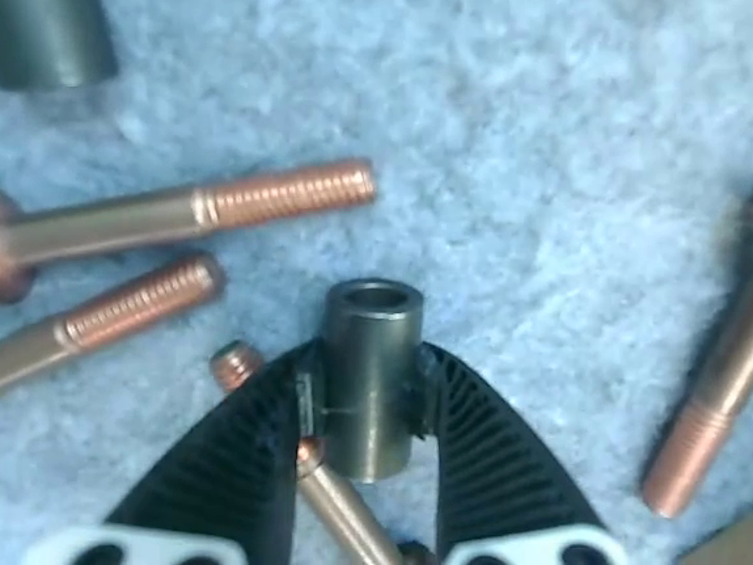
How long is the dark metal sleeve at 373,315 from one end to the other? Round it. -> 4 centimeters
